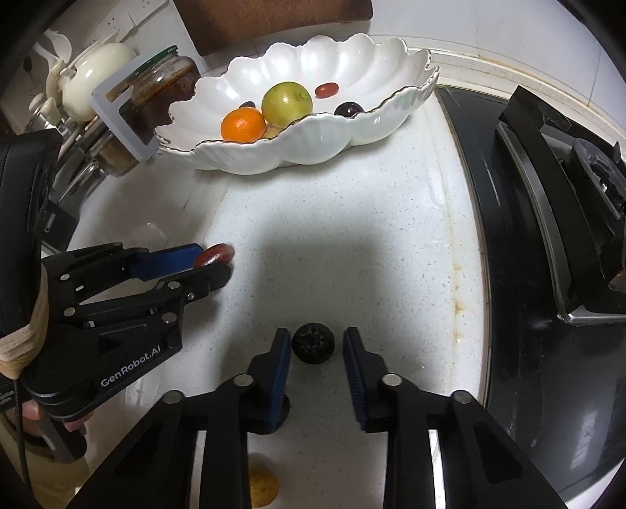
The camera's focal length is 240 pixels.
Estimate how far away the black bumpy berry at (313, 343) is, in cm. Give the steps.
Physical size ≈ 2.2 cm
Edge pixels: (313, 322), (313, 364)
Apparent size = 364 − 322 = 42 px
Distance = focal length × physical size ÷ apparent size = 240 × 2.2 ÷ 42 = 12.6 cm
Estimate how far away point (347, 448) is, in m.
0.102
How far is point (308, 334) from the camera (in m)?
0.120
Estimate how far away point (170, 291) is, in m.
0.108
